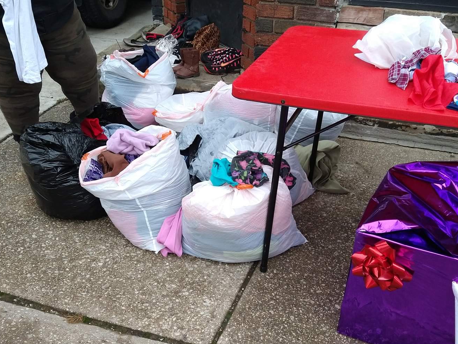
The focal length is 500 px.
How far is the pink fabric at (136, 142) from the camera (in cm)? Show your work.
Opposite edges: (108, 139), (155, 146)
True size ≈ 25.1 cm
Size in pixels = √((155 - 108)² + (146 - 139)²) = 48 px
Distance = focal length × true size / size in pixels = 500 × 25.1 / 48 = 261.5 cm
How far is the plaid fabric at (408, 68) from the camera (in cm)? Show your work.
Opposite edges: (397, 87), (437, 47)
True size ≈ 21.9 cm
Size in pixels = √((437 - 397)² + (87 - 47)²) = 57 px
Distance = focal length × true size / size in pixels = 500 × 21.9 / 57 = 192.1 cm
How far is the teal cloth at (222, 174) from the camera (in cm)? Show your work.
Opposite edges: (223, 158), (223, 185)
True size ≈ 12.7 cm
Size in pixels = 185 - 158 = 27 px
Distance = focal length × true size / size in pixels = 500 × 12.7 / 27 = 235.2 cm
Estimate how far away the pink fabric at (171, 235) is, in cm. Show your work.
Opposite edges: (179, 208), (180, 256)
True size ≈ 24.0 cm
Size in pixels = √((180 - 179)² + (256 - 208)²) = 48 px
Distance = focal length × true size / size in pixels = 500 × 24.0 / 48 = 250.0 cm
